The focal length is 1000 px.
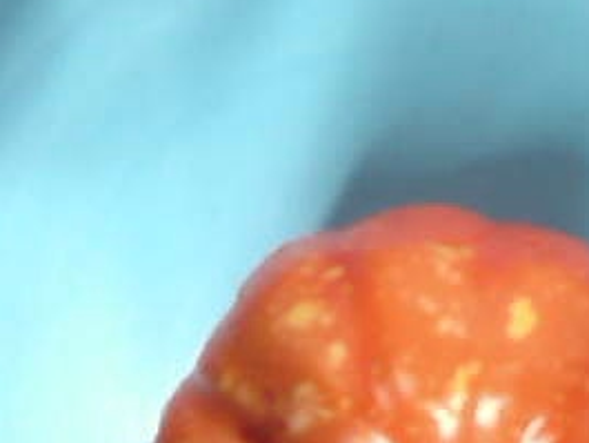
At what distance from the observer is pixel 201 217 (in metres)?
0.174

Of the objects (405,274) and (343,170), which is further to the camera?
(343,170)

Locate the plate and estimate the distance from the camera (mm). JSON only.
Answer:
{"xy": [381, 18], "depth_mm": 165}

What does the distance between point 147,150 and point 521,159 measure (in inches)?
2.46

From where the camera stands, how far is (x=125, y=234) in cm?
17.7

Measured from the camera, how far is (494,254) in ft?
0.403

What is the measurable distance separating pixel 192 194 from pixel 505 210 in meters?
0.053

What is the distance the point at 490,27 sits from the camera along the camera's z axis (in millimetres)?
162

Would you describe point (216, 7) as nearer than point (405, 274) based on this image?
No

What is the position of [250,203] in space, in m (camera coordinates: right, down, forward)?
(-0.007, -0.003, 0.172)

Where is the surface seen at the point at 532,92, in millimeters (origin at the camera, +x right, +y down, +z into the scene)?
(39, -21, 161)

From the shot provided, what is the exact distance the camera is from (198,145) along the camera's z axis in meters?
0.173

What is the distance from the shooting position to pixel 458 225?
0.423 feet

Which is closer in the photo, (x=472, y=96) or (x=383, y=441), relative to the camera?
(x=383, y=441)

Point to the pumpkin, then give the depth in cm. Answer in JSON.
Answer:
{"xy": [447, 419], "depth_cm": 11.0}

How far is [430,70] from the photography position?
0.165 metres

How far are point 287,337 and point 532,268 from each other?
1.22 inches

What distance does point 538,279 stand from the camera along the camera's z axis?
119mm

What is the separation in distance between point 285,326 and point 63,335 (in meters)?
0.071
